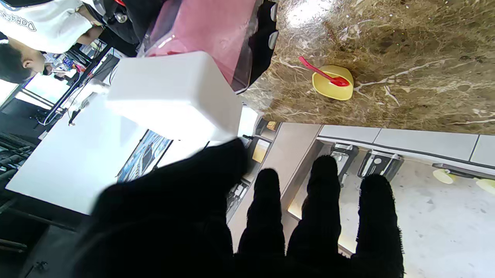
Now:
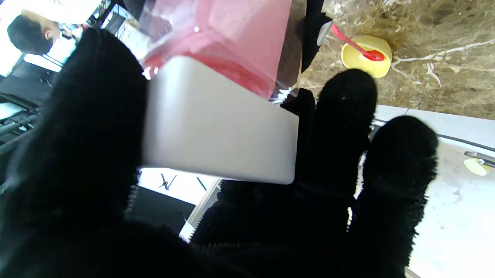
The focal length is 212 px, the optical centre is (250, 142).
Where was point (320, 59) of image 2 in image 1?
[297, 88]
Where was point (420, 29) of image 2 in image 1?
[371, 58]
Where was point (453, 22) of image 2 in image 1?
[394, 51]
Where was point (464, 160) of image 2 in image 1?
[432, 171]
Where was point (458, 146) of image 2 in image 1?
[425, 159]
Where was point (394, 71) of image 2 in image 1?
[359, 95]
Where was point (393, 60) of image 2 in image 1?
[356, 85]
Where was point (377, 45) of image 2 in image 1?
[340, 72]
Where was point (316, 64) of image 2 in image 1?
[294, 92]
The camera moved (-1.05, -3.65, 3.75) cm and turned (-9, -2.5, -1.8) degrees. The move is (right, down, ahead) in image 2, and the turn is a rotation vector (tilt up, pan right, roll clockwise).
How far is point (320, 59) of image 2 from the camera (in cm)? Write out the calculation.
Match in image 1: (297, 88)
Lens distortion: small
With the camera's turn undone = (297, 88) rotated by (9, 2.5, 1.8) degrees = (312, 52)
Parallax in x = 312 − 320 = -8 px, too small to triangulate
Depth by eye ≈ 55.7 cm
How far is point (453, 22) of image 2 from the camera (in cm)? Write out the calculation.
Match in image 1: (394, 51)
Lens distortion: too large to triangulate
Depth by eye ≈ 28.5 cm
